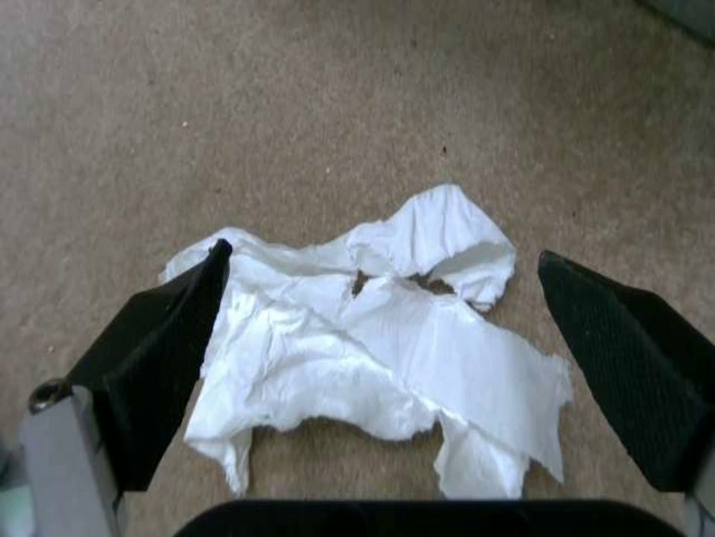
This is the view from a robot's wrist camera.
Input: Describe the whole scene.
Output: A crumpled, torn piece of thin white material that looks like tissue lies on a brownish carpet. Two black gripper fingers reach in from the left and right sides. A few small specks are scattered on the carpet, and part of a dark object shows in the top right corner.
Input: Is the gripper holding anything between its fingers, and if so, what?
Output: No, nothing is gripped
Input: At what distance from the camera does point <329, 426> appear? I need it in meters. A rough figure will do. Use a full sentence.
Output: The z-distance from the camera to point <329, 426> is 0.20 m.
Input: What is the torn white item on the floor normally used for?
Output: It looks like tissue, which is normally used for wiping or cleaning things.
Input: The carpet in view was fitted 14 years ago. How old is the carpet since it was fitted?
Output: 14 years
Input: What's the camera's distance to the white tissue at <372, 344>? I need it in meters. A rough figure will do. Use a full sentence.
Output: The z-distance from the camera to the white tissue at <372, 344> is 0.19 m.
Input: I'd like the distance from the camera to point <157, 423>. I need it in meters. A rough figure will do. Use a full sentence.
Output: The depth at point <157, 423> is 0.08 m.
